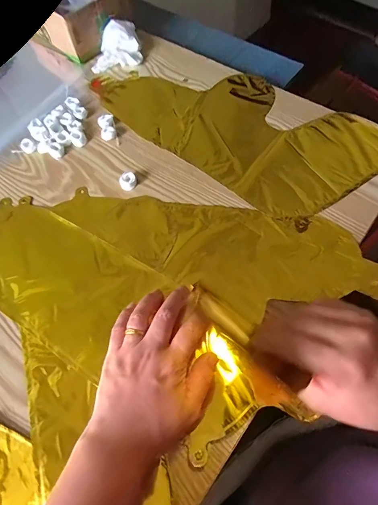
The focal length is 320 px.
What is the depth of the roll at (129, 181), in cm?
40.6
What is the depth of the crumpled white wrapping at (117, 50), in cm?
51.6
